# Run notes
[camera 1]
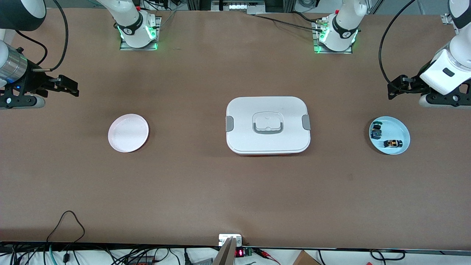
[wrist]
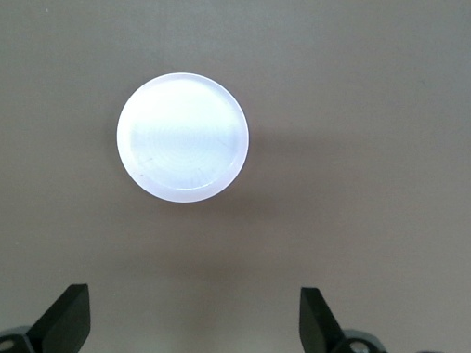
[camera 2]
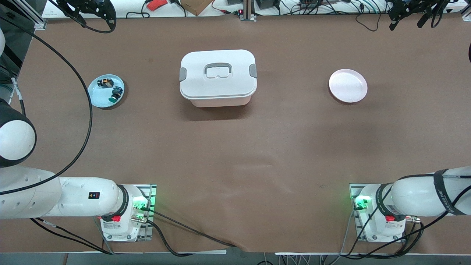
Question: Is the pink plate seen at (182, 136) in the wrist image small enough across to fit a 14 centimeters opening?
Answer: no

